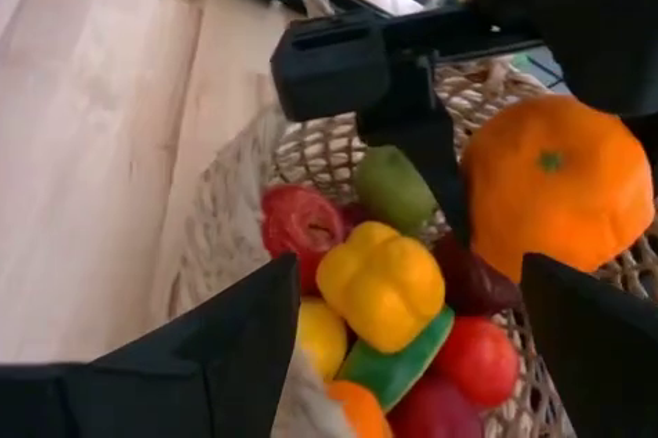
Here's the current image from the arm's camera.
Q: Side of the orange with respect to the end effector: left or right?
A: Right.
Q: Give the end-effector-frame move to the yellow pepper, all three parts. I need it in inches. No need to be exact.
A: Left by 0 inches, then down by 3 inches, then forward by 5 inches.
Q: What forward advance puts the fingertips level with the orange? I need it in inches. No need to be exact.
A: Around 2 inches.
